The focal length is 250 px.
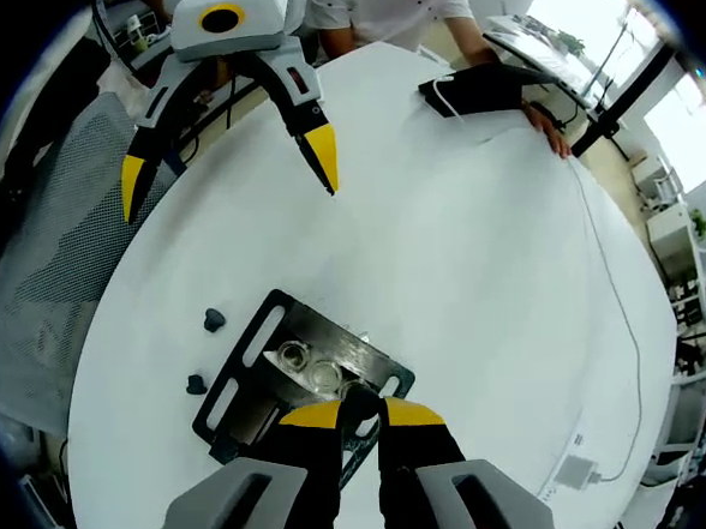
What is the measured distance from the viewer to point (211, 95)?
3.540ft

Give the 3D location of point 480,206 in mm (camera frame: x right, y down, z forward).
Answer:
(143, -66, 256)

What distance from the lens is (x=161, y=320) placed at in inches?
7.29

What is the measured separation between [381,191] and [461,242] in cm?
9.5

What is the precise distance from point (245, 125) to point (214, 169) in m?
0.08

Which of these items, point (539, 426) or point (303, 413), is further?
point (539, 426)

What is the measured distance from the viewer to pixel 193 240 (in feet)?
0.70

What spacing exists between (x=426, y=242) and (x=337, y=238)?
8.3 cm

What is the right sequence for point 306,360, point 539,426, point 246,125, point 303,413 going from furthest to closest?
point 246,125
point 539,426
point 306,360
point 303,413

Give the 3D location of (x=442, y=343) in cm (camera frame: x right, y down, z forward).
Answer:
(7.8, 6.8, 20.4)

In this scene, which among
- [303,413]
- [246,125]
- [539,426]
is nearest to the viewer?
[303,413]

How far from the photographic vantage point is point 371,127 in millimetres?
277

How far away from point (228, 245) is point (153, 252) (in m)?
0.09

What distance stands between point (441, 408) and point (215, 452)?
0.19 meters

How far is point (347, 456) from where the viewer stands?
0.538 feet

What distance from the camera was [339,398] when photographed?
0.459 feet

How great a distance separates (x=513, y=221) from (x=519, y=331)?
0.13m

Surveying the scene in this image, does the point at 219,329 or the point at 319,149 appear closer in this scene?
the point at 319,149

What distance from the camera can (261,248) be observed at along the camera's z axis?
0.22 metres

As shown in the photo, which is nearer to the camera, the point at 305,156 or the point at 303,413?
the point at 303,413

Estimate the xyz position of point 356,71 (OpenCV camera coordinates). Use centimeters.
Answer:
(0.4, -31.4, 32.5)

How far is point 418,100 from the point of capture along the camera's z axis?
31.1 cm

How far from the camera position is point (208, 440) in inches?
5.95
